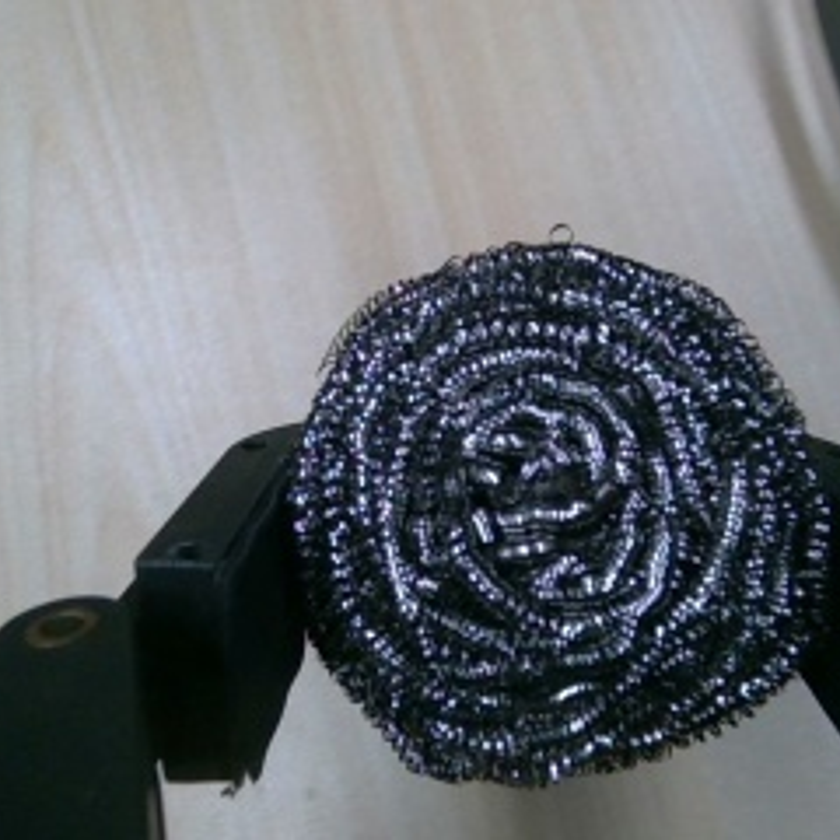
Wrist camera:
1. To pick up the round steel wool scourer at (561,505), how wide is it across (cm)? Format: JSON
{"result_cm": 5.0}
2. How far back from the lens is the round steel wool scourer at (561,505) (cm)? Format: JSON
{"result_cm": 7.0}
